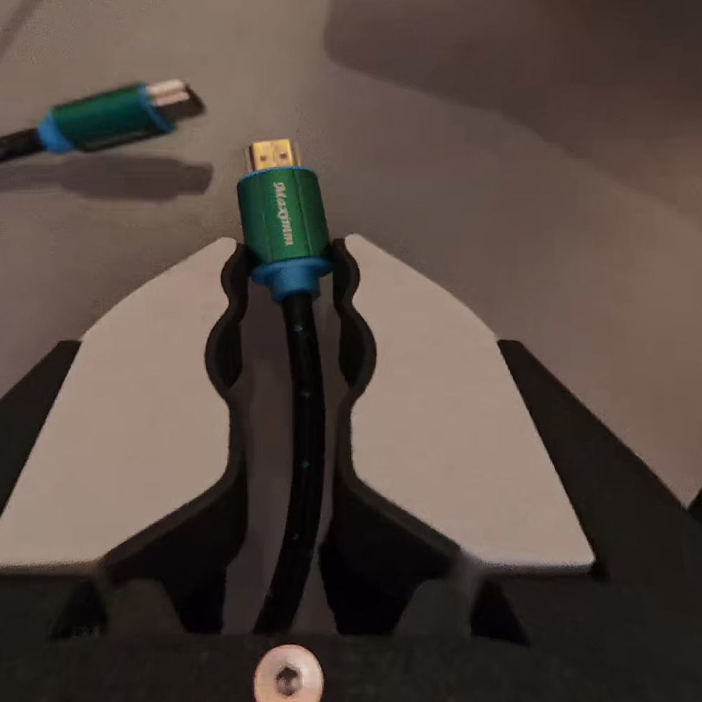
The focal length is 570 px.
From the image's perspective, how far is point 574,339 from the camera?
7.09 inches

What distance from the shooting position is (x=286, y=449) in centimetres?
16.0

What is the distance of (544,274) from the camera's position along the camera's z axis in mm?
180

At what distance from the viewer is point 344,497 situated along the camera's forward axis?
0.246ft

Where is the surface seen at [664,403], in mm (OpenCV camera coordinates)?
(93, 14, 184)

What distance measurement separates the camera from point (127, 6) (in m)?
0.16

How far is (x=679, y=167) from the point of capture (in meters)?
0.19

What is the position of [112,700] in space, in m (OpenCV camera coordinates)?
(-0.020, 0.029, 0.050)

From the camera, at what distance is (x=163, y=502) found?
0.07m

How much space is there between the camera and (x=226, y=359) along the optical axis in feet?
0.33

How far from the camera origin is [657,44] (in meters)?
0.19
